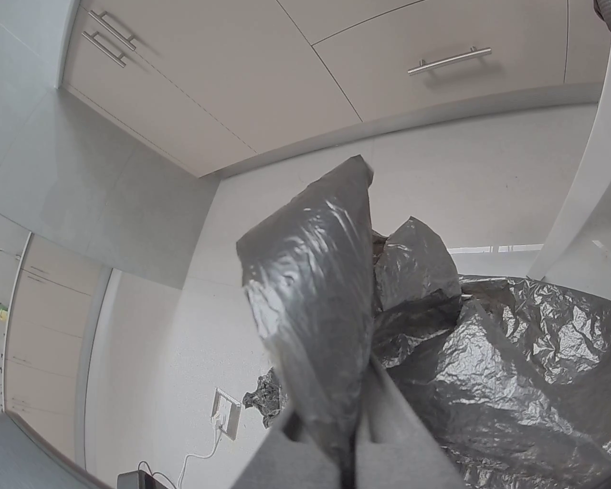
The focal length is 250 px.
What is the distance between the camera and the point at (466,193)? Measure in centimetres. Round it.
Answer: 43 cm
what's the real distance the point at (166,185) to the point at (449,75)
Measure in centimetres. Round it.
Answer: 100 cm
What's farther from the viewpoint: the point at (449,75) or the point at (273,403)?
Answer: the point at (273,403)
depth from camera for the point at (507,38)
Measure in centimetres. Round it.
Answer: 24 cm
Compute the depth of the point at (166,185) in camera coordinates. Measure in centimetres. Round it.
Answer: 91 cm
